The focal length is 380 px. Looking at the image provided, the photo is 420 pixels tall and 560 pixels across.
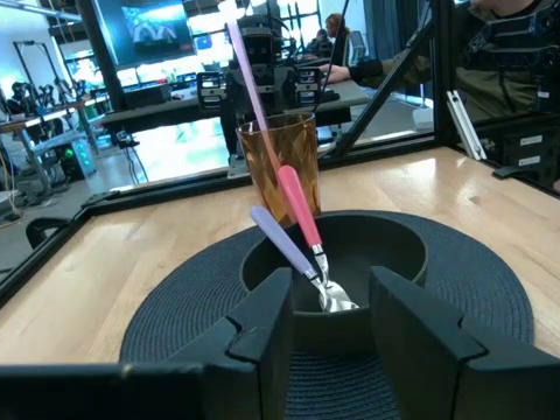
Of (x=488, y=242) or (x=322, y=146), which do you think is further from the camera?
(x=322, y=146)

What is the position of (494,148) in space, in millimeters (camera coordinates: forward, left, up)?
(767, -445, 127)

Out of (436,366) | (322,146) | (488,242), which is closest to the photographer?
(436,366)

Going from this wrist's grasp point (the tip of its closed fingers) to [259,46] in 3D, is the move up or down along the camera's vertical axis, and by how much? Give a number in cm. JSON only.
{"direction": "up", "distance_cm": 25.7}

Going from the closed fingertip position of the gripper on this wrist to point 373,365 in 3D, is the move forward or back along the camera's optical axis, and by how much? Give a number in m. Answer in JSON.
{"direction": "forward", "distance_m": 0.177}

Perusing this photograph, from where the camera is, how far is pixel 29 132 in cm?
455.6

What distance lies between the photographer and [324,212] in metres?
0.52

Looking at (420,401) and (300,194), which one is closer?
(420,401)

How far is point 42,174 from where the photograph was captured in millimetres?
4385

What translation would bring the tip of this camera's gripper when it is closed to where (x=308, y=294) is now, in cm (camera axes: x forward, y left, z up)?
(22.9, -1.2, -5.6)

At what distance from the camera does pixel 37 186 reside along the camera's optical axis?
446.1 centimetres

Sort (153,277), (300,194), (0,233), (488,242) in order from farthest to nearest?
(0,233) > (153,277) > (488,242) > (300,194)

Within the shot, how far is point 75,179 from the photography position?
15.899 ft

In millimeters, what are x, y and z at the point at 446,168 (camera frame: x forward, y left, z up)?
(644, -288, 72)

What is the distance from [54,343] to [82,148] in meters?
5.16

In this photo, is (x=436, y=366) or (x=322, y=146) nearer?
(x=436, y=366)

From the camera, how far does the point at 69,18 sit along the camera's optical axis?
5066mm

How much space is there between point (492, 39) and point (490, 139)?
9.44 inches

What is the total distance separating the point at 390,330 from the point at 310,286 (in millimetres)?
258

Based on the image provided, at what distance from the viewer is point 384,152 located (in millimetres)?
755

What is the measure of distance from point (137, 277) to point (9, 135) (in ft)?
16.45

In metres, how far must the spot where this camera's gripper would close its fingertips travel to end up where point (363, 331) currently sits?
0.15

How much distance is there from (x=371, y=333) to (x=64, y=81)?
5805mm

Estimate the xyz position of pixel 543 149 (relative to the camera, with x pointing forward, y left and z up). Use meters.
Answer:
(0.755, -0.542, 0.124)

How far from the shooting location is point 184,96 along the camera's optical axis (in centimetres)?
116.8

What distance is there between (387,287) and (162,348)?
1.032 feet

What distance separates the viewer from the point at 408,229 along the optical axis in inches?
12.34
